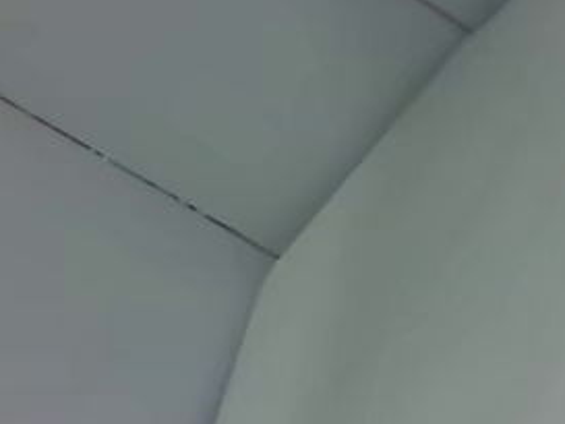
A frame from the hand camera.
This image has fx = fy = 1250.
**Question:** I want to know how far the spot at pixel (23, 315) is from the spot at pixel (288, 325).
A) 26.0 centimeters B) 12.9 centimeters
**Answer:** A

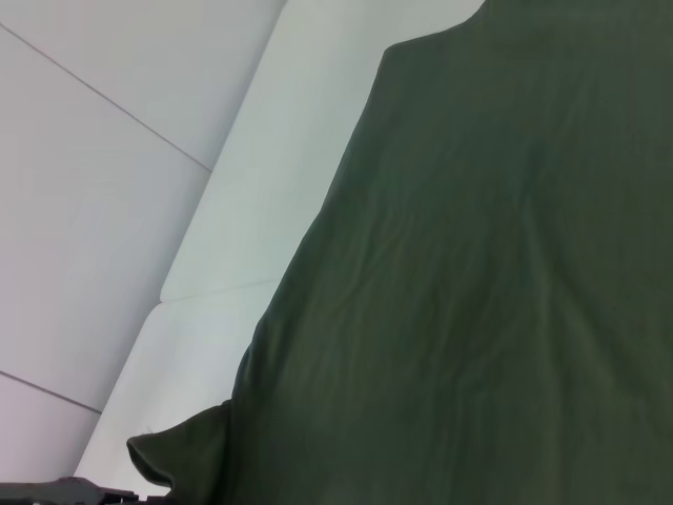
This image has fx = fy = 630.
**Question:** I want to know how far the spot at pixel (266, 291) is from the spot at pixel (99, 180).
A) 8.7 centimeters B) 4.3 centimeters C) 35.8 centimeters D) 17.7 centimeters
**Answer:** C

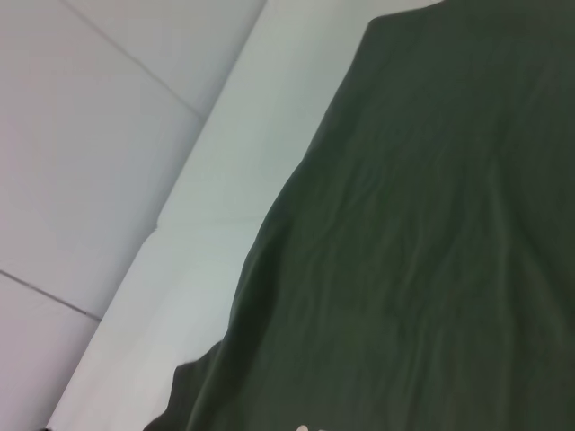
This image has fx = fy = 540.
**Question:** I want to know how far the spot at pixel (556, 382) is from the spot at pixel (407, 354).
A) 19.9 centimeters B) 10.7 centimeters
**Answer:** B

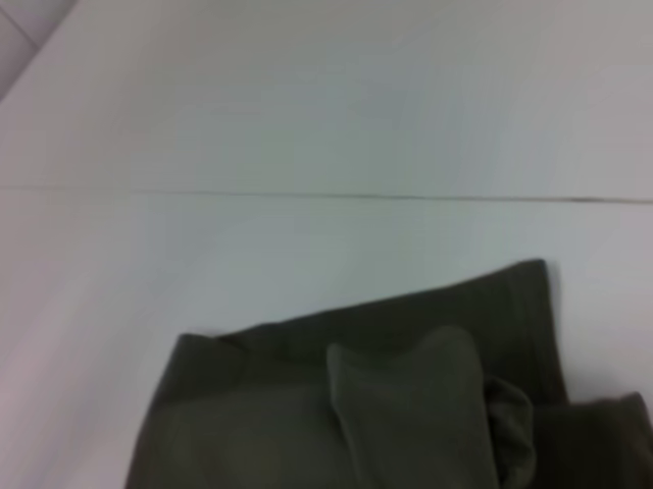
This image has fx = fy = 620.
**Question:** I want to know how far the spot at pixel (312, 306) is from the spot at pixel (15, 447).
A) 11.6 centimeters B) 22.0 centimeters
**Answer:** B

